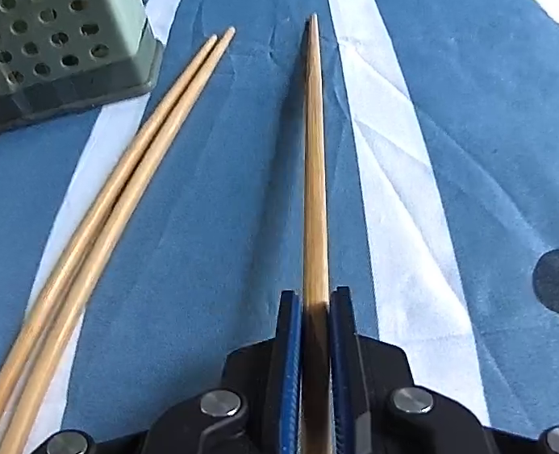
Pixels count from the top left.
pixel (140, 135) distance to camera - 226 millimetres
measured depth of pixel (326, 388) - 117 millimetres
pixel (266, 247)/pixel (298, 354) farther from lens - Pixel (266, 247)
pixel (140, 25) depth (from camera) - 255 millimetres
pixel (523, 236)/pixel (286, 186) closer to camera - Pixel (523, 236)
